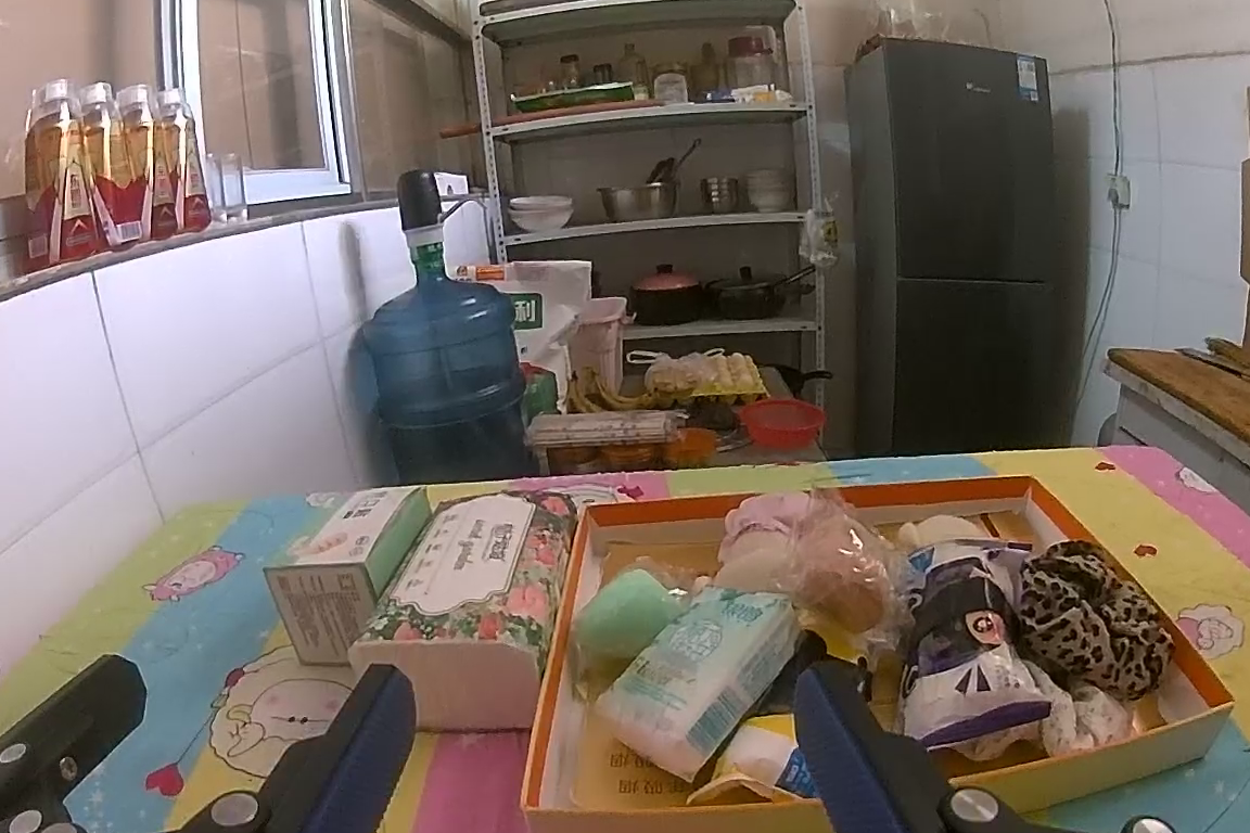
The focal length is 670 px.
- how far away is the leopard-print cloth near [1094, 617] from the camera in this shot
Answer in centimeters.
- Somewhere near 22.5 cm.
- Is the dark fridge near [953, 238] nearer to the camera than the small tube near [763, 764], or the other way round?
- The small tube is nearer the lens.
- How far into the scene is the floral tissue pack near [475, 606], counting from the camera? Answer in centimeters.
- 27.4 cm, roughly.
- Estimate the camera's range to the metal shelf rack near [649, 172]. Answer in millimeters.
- Roughly 2069 mm.
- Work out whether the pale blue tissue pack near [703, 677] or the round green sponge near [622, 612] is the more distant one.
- It's the round green sponge.
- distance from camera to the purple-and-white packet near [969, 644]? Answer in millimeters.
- 226 mm or so.
